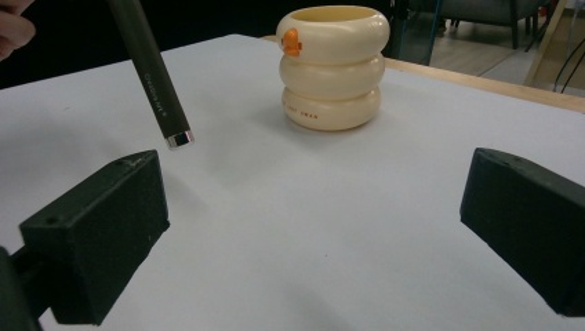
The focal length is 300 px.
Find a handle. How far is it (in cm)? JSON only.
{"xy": [148, 73], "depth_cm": 19.1}
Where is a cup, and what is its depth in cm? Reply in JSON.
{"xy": [333, 65], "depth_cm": 25.6}
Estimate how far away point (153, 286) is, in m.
0.169
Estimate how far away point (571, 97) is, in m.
0.373
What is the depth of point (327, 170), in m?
0.247
